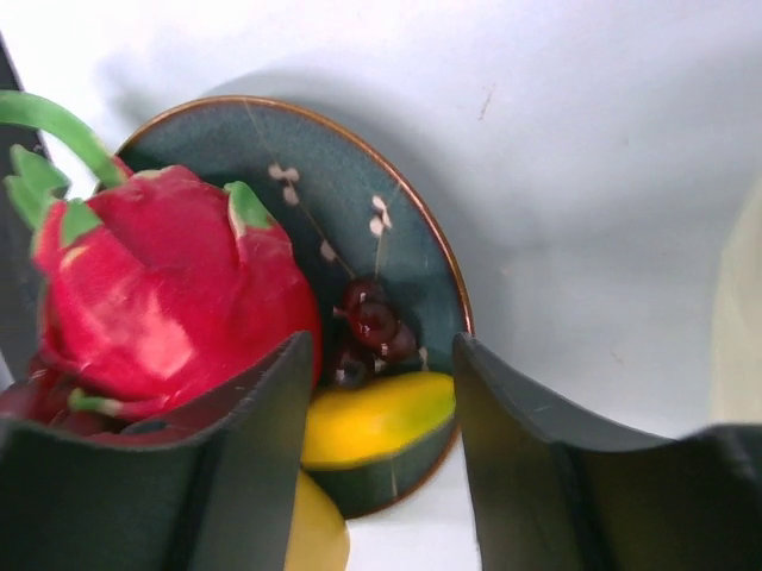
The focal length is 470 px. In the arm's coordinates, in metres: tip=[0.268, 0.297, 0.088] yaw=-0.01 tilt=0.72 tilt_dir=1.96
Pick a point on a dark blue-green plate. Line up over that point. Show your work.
Dark blue-green plate: pixel (329, 189)
Going straight down, the gripper lands at: (424, 301)
Gap right in the picture ≈ -0.044 m
Gap up in the picture ≈ 0.046 m
Picture right, in the arm's axes = (cos(yaw), sin(yaw)) = (cos(-0.01), sin(-0.01)) = (1.000, -0.010)
Picture up, in the arm's axes = (-sin(yaw), cos(yaw)) = (0.010, 1.000)
Move = gap right × picture right + gap up × picture up = -0.044 × (1.000, -0.010) + 0.046 × (0.010, 1.000) = (-0.044, 0.046) m
Goal = tip + move = (0.268, 0.297) + (-0.044, 0.046) = (0.224, 0.343) m
Length of the move = √((-0.044)² + 0.046²) = 0.064 m
Lined up before the move (within 0.02 m)? 0.064 ≥ 0.02, so no
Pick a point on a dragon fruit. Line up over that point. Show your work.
Dragon fruit: pixel (175, 282)
Going straight down, the gripper lands at: (424, 301)
Gap right in the picture ≈ -0.068 m
Gap up in the picture ≈ 0.017 m
Picture right, in the arm's axes = (cos(yaw), sin(yaw)) = (cos(-0.01), sin(-0.01)) = (1.000, -0.010)
Picture up, in the arm's axes = (-sin(yaw), cos(yaw)) = (0.010, 1.000)
Move = gap right × picture right + gap up × picture up = -0.068 × (1.000, -0.010) + 0.017 × (0.010, 1.000) = (-0.068, 0.018) m
Goal = tip + move = (0.268, 0.297) + (-0.068, 0.018) = (0.200, 0.315) m
Length of the move = √((-0.068)² + 0.018²) = 0.070 m
Lined up before the move (within 0.02 m)? 0.070 ≥ 0.02, so no
